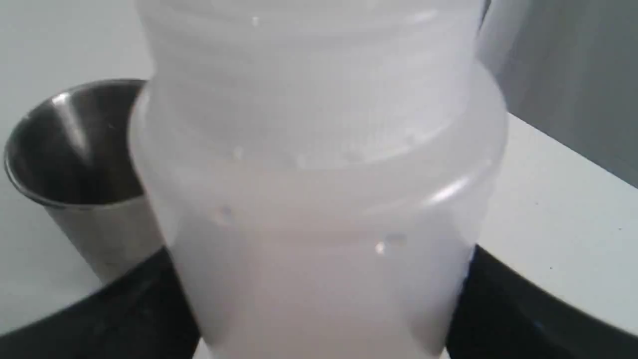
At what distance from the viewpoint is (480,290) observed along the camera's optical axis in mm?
91

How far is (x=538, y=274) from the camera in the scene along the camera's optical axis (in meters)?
0.340

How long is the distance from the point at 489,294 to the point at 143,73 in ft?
1.361

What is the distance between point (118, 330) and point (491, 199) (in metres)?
0.365

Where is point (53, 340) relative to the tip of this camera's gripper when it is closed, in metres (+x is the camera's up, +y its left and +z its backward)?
(0.002, 0.041, 0.056)

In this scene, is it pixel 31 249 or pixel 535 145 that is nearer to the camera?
pixel 31 249

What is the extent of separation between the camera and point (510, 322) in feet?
0.257

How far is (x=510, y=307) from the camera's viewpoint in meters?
0.079

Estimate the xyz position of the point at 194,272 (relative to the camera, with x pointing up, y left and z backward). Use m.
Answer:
(-0.024, 0.029, -0.103)

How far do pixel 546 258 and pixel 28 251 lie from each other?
37.1 cm

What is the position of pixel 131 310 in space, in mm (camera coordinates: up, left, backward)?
(-24, 32, -76)

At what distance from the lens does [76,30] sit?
45.8cm

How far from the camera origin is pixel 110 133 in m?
0.244

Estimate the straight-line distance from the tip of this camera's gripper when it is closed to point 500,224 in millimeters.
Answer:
289

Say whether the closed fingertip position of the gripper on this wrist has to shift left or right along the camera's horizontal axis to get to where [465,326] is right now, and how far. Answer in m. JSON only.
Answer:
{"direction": "right", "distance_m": 0.030}

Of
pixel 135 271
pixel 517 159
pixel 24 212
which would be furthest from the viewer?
pixel 517 159

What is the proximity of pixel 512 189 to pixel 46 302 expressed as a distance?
1.196 feet

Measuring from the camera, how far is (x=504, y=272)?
0.094 m

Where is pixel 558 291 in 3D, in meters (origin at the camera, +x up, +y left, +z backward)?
(-0.091, -0.176, -0.332)

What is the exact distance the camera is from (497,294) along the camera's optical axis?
3.33 inches

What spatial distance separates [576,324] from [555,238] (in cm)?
33.2

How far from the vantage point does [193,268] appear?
10.3 centimetres

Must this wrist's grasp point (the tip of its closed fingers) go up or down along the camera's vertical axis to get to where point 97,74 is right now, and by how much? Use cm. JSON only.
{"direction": "up", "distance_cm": 11.4}

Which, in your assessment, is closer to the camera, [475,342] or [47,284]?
[475,342]

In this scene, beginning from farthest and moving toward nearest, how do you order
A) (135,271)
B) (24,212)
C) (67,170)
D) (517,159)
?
1. (517,159)
2. (24,212)
3. (67,170)
4. (135,271)

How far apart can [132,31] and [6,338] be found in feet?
1.524

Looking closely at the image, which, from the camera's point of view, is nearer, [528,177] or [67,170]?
[67,170]
